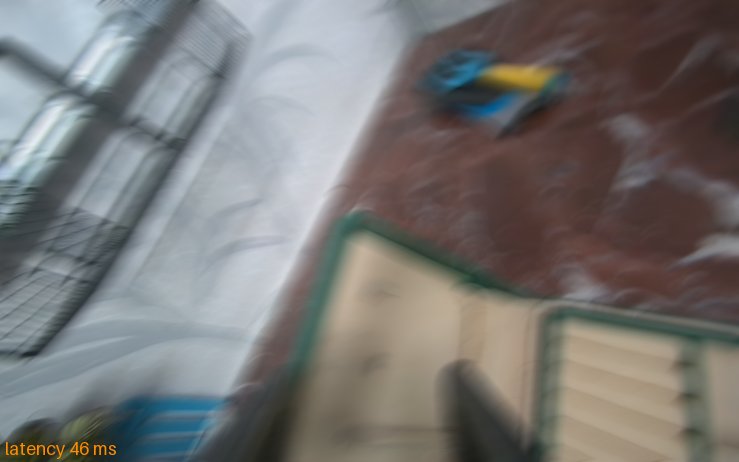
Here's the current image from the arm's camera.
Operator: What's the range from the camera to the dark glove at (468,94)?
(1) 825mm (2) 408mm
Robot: (2) 408mm
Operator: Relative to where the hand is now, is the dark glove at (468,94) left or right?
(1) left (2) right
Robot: (2) right
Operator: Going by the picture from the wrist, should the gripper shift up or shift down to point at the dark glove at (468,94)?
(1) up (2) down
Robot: (1) up
